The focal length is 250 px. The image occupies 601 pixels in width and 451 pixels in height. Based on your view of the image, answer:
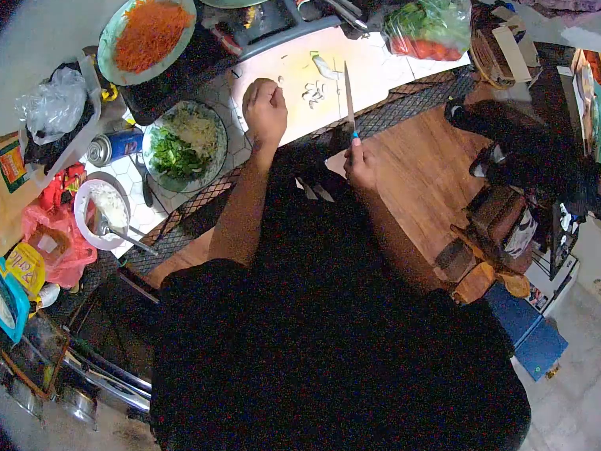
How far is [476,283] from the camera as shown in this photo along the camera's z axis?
5.225 ft

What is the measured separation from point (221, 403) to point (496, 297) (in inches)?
91.64

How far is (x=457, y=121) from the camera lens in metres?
1.407

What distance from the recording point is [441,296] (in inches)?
62.94

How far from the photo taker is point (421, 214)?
1745 mm

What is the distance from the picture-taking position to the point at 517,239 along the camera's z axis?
4.589 ft

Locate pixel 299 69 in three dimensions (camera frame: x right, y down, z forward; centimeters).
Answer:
(-0.8, -35.6, 47.4)

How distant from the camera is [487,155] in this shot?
148.9cm

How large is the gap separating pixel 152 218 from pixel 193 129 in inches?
10.26

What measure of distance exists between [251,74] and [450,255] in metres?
2.134

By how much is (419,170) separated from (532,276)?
1.767 meters

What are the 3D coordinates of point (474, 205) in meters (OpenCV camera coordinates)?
(1.488, -0.180, 1.710)

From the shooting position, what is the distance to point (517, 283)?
5.293 ft

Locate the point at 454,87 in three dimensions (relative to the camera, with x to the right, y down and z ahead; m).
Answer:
(1.060, -0.987, 1.259)

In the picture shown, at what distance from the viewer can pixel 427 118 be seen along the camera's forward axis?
1.419m

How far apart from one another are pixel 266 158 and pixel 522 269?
253.2cm

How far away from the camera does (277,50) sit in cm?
44.4
